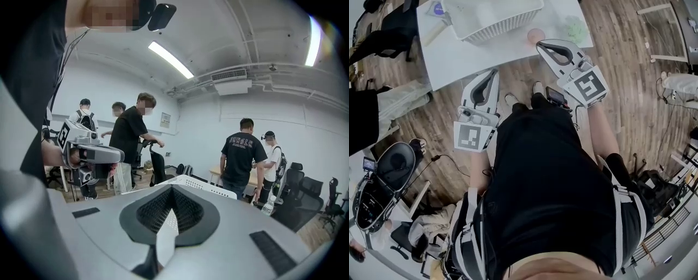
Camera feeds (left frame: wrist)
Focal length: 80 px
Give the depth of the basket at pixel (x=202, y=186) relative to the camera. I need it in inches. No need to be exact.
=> around 19in
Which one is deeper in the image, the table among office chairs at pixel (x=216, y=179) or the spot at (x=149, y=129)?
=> the spot at (x=149, y=129)
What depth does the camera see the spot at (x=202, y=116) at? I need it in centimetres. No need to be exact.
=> around 299cm
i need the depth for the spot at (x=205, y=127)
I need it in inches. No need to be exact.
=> around 114in
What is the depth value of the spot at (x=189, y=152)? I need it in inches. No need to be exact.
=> around 129in
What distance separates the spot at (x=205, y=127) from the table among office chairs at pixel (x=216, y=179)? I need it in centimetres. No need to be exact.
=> around 186cm
